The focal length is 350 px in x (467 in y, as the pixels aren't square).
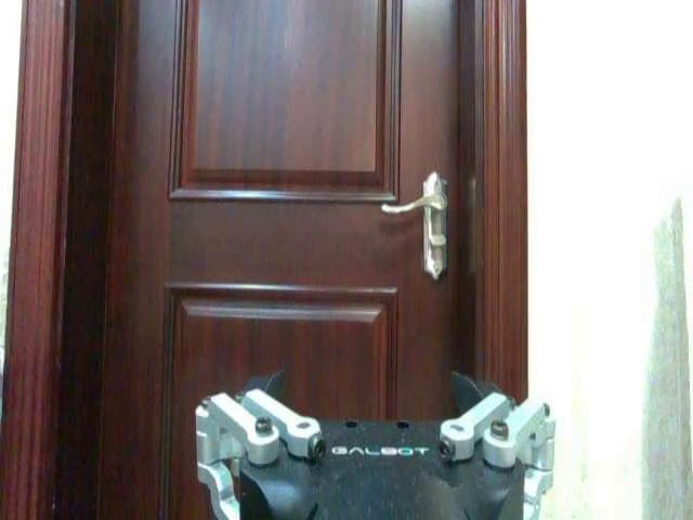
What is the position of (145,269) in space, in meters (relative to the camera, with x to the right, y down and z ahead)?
(-0.395, 0.014, 0.667)

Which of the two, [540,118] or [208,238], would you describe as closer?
[540,118]

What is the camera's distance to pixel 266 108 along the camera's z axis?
26.90 inches

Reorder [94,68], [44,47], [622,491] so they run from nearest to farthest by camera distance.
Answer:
[622,491], [44,47], [94,68]

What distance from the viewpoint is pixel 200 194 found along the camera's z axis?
674 millimetres

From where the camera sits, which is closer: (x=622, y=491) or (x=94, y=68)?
(x=622, y=491)

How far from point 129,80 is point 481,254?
2.308ft

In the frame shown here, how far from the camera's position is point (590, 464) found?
541mm

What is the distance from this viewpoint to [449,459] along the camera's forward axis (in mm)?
123

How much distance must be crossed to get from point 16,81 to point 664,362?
110.6 cm

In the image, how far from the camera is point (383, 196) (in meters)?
0.666

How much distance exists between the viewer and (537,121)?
0.571 m

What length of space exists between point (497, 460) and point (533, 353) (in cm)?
49.1

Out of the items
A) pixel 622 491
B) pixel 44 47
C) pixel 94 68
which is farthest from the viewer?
pixel 94 68

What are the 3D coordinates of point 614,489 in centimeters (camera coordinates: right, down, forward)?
(40.2, 26.5, 53.8)

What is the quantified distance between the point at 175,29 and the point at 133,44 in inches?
3.38

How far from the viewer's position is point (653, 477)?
0.538 m

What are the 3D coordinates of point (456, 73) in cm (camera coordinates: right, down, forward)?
(19.8, -26.8, 67.5)

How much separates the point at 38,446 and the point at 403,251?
64.2cm

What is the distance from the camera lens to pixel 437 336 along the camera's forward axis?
64.9 cm

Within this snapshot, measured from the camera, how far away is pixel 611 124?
569 mm

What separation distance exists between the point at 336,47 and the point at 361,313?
0.390 meters

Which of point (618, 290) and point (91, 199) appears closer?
point (618, 290)
